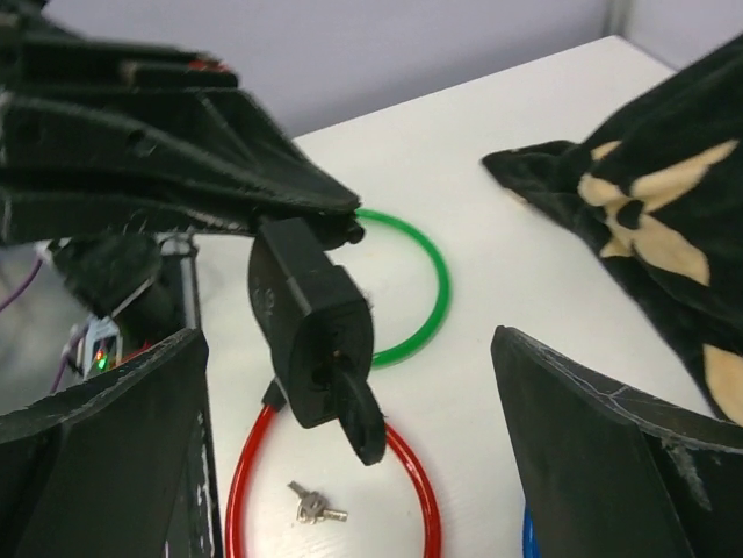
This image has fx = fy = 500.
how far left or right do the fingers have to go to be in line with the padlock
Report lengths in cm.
left: 1.0
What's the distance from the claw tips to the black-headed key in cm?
2.3
